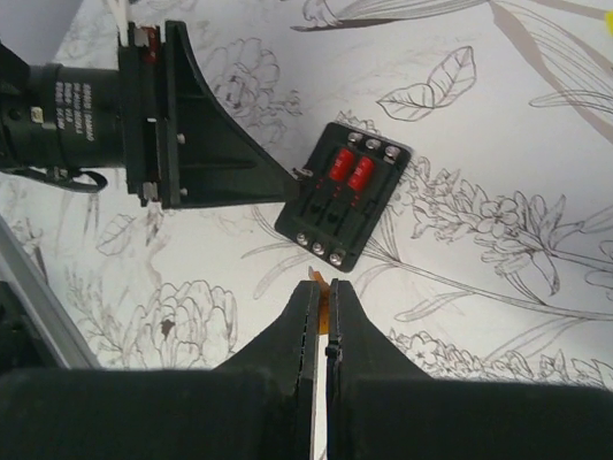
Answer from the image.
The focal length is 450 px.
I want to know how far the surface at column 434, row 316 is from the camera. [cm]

about 25 centimetres

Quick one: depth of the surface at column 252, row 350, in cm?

about 9 centimetres

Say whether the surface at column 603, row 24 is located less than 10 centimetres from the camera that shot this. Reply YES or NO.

NO

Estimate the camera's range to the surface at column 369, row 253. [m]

about 0.28 metres

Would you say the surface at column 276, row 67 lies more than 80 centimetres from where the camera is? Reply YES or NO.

NO

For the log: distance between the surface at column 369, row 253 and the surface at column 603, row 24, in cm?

about 18 centimetres

